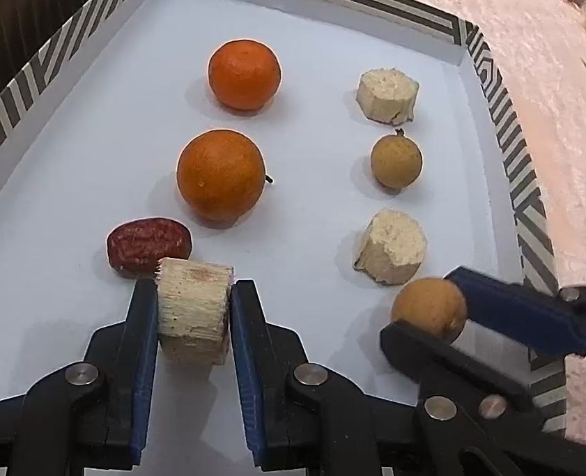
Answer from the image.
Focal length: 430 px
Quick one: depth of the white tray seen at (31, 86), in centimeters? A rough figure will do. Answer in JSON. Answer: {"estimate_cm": 14}
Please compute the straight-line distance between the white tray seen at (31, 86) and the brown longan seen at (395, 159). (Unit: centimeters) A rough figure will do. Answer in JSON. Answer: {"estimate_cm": 15}
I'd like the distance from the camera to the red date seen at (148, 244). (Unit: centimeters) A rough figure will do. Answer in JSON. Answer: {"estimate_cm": 13}
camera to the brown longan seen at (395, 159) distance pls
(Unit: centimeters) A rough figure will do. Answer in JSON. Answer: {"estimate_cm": 18}
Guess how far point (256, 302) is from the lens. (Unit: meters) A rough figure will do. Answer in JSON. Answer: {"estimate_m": 0.11}
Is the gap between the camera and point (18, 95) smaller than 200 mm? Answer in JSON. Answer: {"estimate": true}
